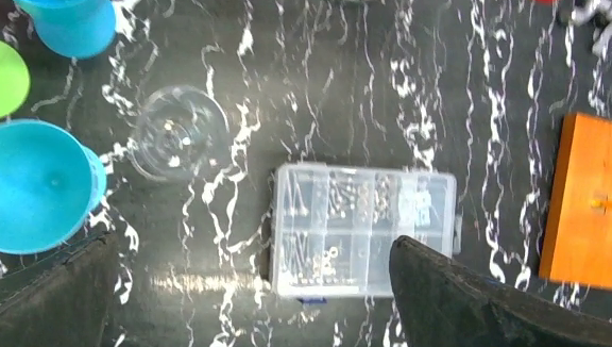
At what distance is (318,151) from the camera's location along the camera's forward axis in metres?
0.514

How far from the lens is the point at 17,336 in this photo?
0.081 metres

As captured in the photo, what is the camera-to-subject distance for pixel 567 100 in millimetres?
633

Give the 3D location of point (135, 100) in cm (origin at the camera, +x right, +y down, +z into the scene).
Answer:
(-17.0, -7.2, 44.4)

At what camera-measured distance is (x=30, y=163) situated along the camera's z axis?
13.21 inches

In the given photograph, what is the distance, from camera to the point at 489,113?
59.1 cm

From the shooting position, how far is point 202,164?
468 mm

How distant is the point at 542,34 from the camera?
0.618 metres

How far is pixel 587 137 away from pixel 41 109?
2.094 ft

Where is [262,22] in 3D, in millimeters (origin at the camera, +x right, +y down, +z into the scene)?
(-47, -159, 489)

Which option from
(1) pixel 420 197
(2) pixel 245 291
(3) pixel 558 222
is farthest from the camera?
(3) pixel 558 222

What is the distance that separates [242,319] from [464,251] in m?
0.284

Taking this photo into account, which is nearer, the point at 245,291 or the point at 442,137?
the point at 245,291

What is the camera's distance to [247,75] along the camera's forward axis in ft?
1.586

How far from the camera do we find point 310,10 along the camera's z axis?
0.507 meters

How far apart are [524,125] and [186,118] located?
0.422 metres

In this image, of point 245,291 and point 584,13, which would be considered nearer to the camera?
point 245,291

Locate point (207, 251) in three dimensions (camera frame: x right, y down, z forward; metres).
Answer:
(-0.103, 0.082, 0.471)

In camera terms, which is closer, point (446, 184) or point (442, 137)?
point (446, 184)

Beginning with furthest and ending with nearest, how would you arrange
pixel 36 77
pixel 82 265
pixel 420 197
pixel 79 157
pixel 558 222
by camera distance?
pixel 558 222
pixel 420 197
pixel 36 77
pixel 79 157
pixel 82 265

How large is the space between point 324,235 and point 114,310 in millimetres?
226

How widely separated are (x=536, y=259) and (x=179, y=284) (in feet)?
1.495

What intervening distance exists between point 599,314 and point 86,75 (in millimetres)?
715
